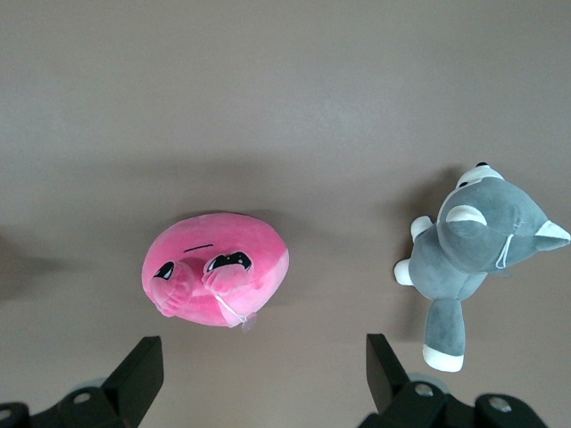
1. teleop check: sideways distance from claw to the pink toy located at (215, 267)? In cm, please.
left: 6.0cm
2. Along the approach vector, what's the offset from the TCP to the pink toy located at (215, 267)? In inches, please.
7.2in
